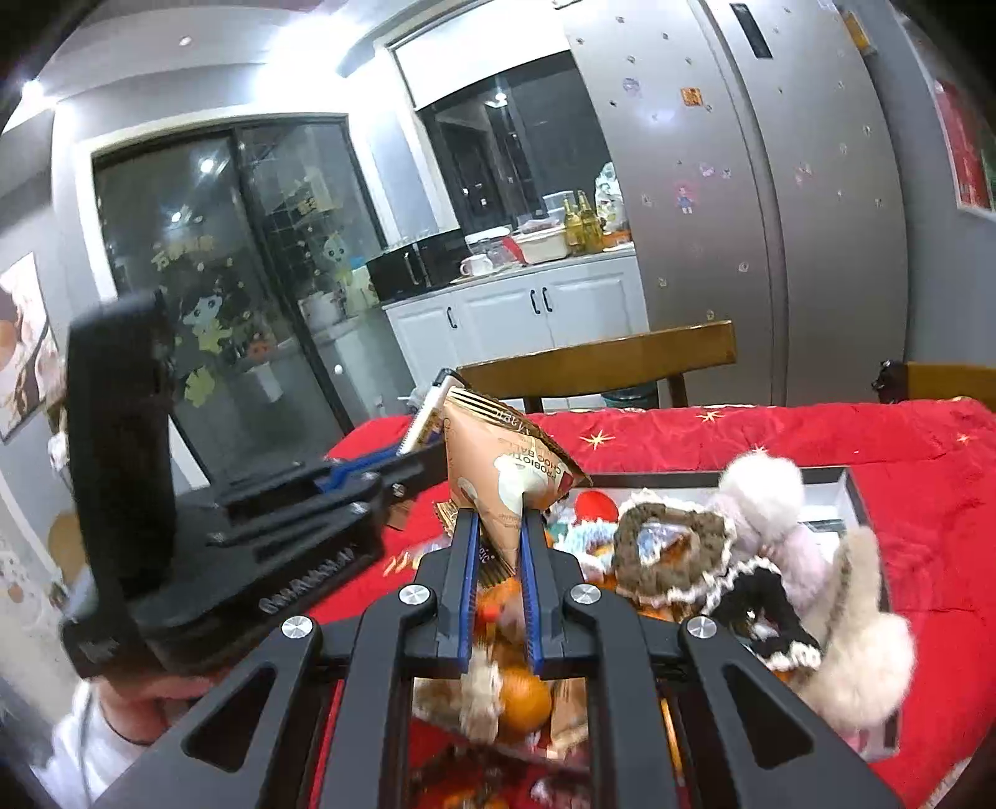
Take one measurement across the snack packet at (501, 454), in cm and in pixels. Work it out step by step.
Physical size ~ 3.9 cm
Edge pixels: (460, 507), (528, 420)
Apparent size = sqrt((528 - 460)**2 + (507 - 420)**2) = 110 px
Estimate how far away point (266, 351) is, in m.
1.489
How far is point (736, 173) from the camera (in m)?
0.691
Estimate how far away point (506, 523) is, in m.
0.113
